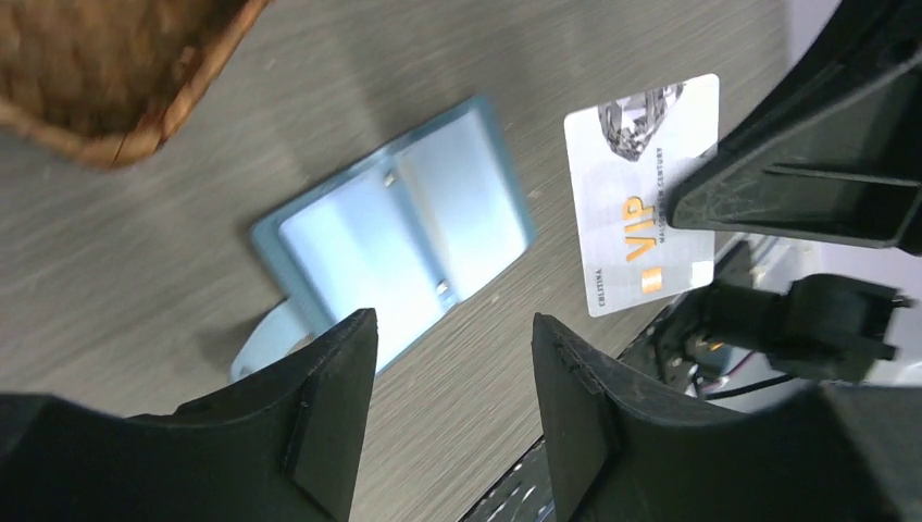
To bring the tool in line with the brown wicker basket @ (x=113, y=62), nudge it left.
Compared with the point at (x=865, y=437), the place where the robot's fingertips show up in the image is higher.
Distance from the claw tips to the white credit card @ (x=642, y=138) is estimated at 0.091 metres.
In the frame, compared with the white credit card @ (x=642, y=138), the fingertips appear lower.
